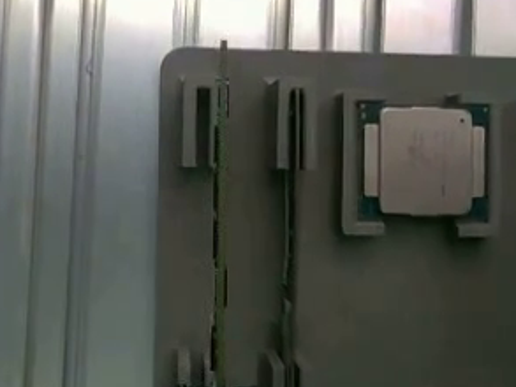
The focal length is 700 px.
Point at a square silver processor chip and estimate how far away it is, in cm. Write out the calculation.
Position in the image: (427, 141)
Opposite edges: (426, 108), (426, 215)
Apparent size = 215 - 108 = 107 px
Real size ≈ 4.3 cm
Depth = focal length × real size / apparent size = 700 × 4.3 / 107 = 28.1 cm
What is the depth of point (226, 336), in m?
0.28
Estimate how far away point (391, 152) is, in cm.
27.5
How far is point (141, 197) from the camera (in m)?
0.29
